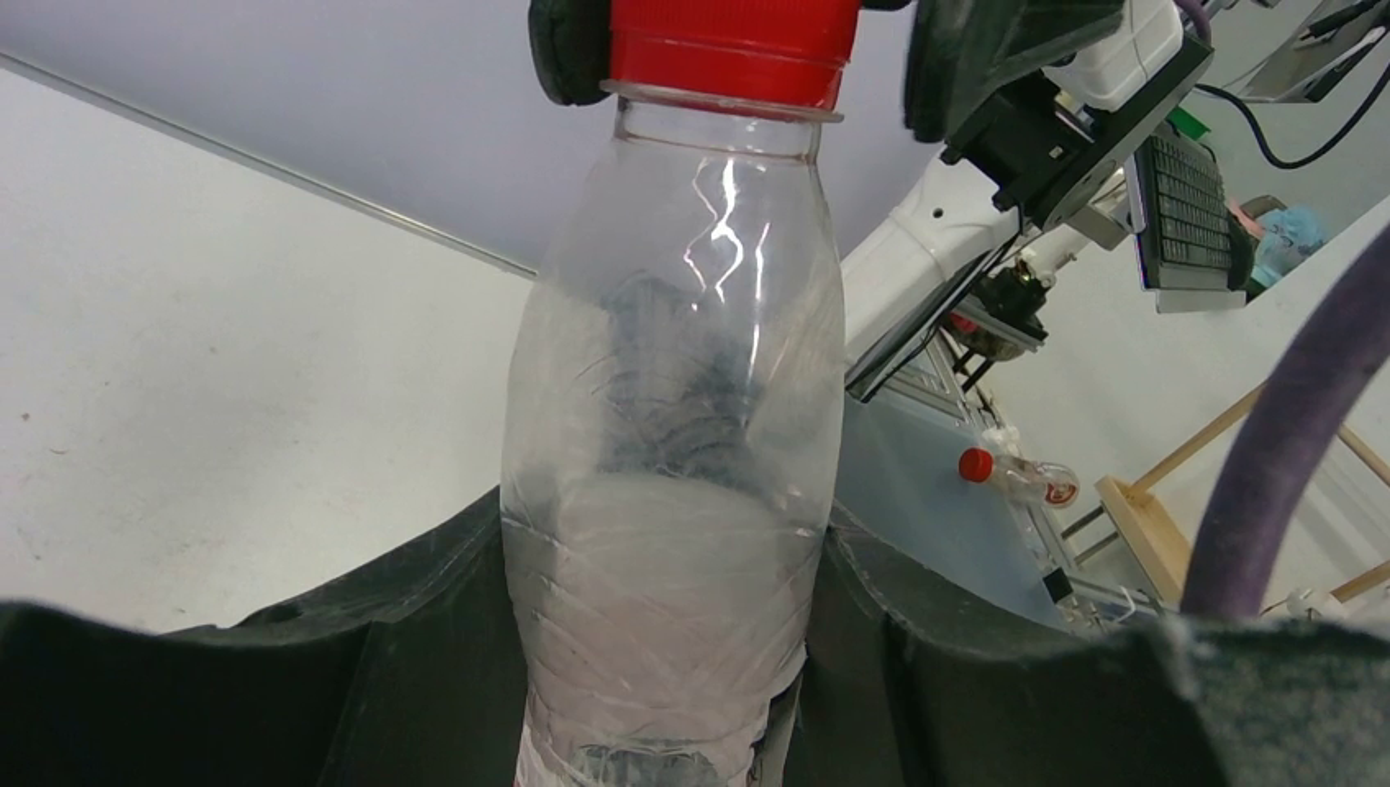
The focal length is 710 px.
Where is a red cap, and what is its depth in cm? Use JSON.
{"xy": [759, 50], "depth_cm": 8.6}
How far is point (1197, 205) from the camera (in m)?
0.696
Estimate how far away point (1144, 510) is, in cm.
219.0
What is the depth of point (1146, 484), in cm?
224.2
